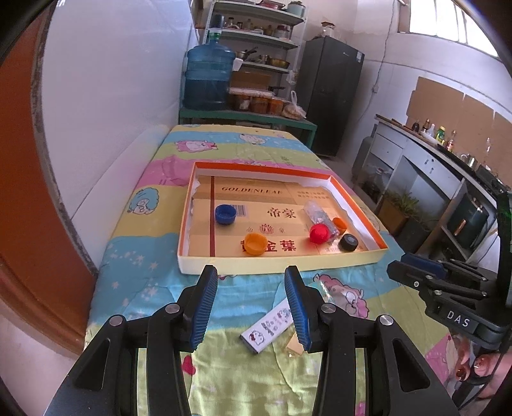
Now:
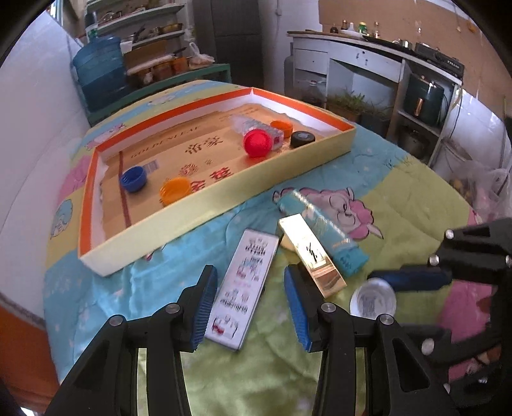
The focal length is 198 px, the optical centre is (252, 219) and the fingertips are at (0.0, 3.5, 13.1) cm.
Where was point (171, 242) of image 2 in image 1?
[241, 275]
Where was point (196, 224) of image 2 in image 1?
[261, 272]
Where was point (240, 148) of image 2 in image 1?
[306, 230]
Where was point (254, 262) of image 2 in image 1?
[289, 313]
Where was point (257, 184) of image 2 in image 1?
[309, 265]
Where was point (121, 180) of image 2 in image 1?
[214, 208]
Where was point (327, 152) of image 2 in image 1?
[360, 260]
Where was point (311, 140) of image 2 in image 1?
[354, 245]
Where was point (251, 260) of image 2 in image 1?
[288, 311]
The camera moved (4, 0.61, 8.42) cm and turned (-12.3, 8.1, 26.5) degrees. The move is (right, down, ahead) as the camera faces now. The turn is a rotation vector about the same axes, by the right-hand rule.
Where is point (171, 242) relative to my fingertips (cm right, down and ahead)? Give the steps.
In image 1: (241, 275)
Lens distortion: too large to triangulate
Depth by eye: about 14.6 cm
Right of the camera: about -6.3 cm
Down from the camera: about 1.8 cm
From the fingertips = (right, down, depth) - fingertips = (-6.3, 1.8, 14.6) - (0.0, 3.5, 13.1) = (-6.3, -1.7, 1.5) cm
Between the fingers? no
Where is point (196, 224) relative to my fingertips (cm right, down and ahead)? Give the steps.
In image 1: (261, 272)
Lens distortion: too large to triangulate
Depth by eye: about 15.1 cm
Right of the camera = (x - centre x) * depth / focal length = (196 - 252) * 15.1 / 198 = -4.3 cm
Down from the camera = (y - centre y) * depth / focal length = (224 - 219) * 15.1 / 198 = 0.4 cm
From the fingertips = (right, down, depth) - fingertips = (-4.3, 0.4, 15.1) - (0.0, 3.5, 13.1) = (-4.3, -3.1, 2.0) cm
Between the fingers? no
